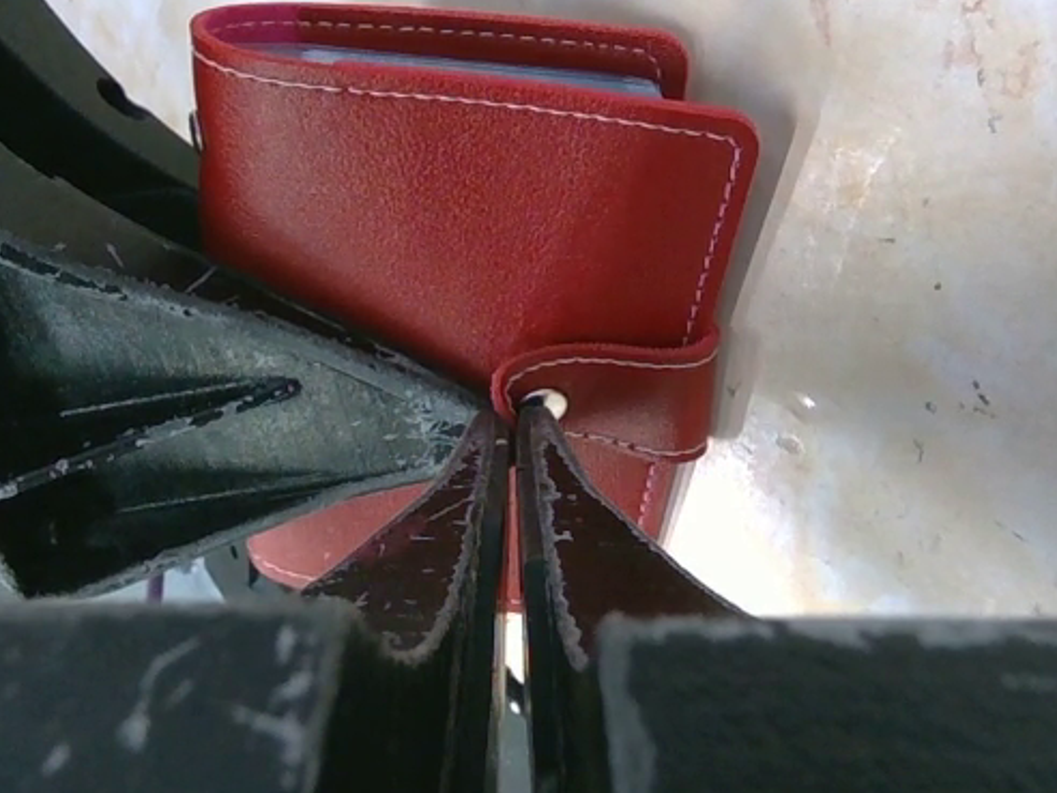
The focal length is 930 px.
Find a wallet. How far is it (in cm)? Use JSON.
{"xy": [475, 183], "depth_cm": 13.1}
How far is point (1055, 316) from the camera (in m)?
0.11
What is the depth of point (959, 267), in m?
0.11
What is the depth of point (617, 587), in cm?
7.9
